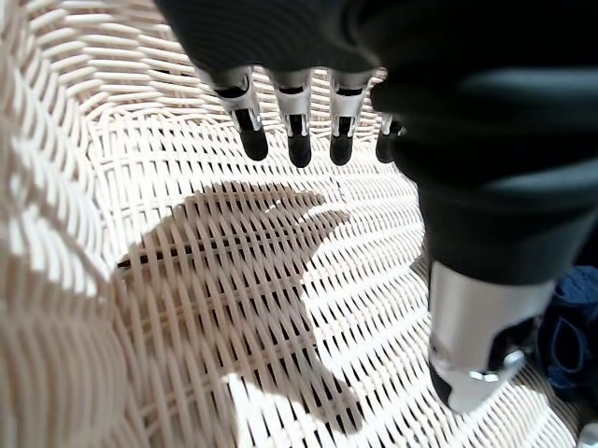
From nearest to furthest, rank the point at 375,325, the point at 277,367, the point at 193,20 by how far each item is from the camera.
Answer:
the point at 193,20 < the point at 277,367 < the point at 375,325

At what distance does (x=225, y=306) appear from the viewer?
0.393 feet

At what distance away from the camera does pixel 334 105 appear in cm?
12.6

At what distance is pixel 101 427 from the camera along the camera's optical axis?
2.82 inches

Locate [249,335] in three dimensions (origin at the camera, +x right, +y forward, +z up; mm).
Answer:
(-23, 116, -38)

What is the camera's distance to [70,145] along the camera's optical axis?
113mm

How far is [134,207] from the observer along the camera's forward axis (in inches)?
4.89

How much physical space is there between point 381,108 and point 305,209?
11.3cm

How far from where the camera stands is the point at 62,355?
6.6cm

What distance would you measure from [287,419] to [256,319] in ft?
0.125

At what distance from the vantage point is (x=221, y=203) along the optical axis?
0.483ft

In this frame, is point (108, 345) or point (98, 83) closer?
point (108, 345)

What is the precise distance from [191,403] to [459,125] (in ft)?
0.351

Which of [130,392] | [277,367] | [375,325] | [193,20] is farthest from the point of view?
[375,325]

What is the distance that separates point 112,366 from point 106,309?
0.019 meters

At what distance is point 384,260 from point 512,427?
0.106m

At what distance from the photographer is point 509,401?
15.9 centimetres

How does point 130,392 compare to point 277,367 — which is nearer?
point 130,392

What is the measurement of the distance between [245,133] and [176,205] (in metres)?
0.046

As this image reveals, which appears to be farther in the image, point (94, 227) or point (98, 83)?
point (98, 83)

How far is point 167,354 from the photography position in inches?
3.97

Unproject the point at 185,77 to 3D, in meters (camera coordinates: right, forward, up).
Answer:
(-0.065, 0.158, 0.089)

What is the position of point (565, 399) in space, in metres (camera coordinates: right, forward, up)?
(0.157, 0.175, -0.096)
